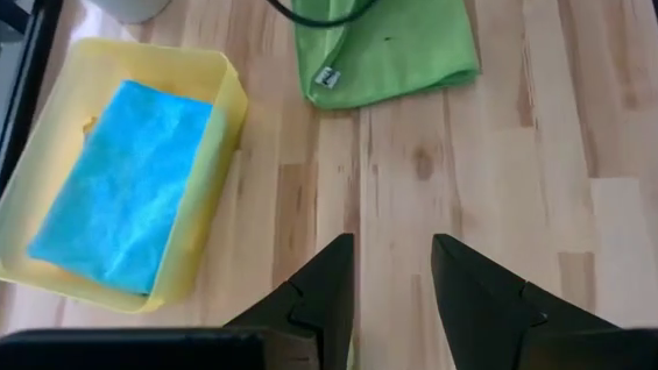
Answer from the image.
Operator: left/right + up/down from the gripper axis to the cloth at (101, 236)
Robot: 27.1 cm left, then 11.6 cm down
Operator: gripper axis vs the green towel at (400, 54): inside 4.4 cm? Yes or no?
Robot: no
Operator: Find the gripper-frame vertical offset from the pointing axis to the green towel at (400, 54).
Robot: 5.2 cm up
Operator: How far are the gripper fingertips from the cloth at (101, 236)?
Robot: roughly 37.6 cm
